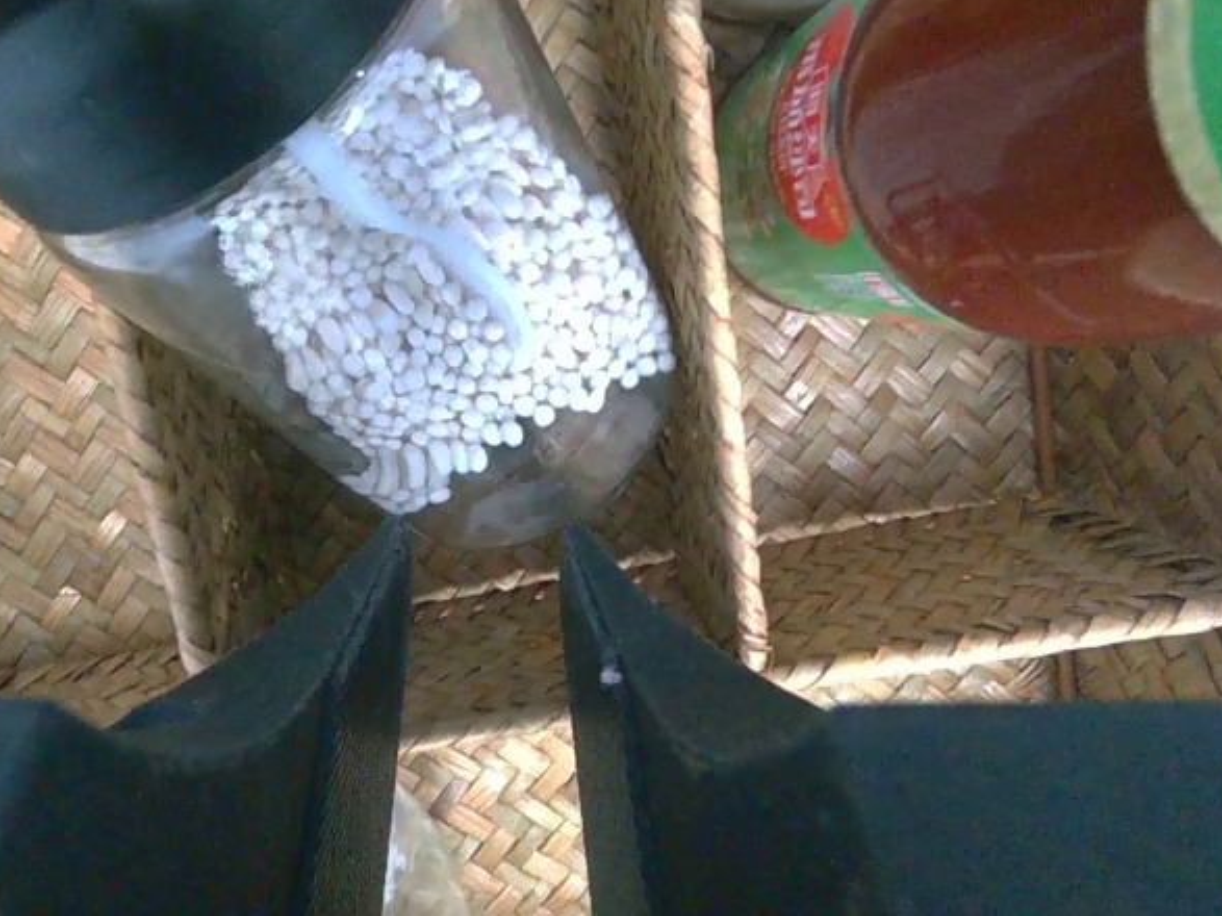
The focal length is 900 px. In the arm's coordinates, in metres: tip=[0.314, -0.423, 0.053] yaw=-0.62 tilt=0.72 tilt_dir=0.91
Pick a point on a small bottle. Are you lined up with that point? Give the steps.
Small bottle: at (1052, 140)
Going straight down, the gripper lands at: (488, 538)
Error right in the picture ≈ 0.044 m
Error up in the picture ≈ 0.054 m
Picture right, in the arm's axes = (cos(yaw), sin(yaw)) = (cos(-0.62), sin(-0.62)) = (0.814, -0.581)
Picture up, in the arm's axes = (-sin(yaw), cos(yaw)) = (0.581, 0.814)
Move = error right × picture right + error up × picture up = 0.044 × (0.814, -0.581) + 0.054 × (0.581, 0.814) = (0.067, 0.018) m
Goal = tip + move = (0.314, -0.423) + (0.067, 0.018) = (0.381, -0.405) m
Length of the move = √(0.067² + 0.018²) = 0.069 m
Lined up (within 0.02 m)? 0.069 ≥ 0.02, so no
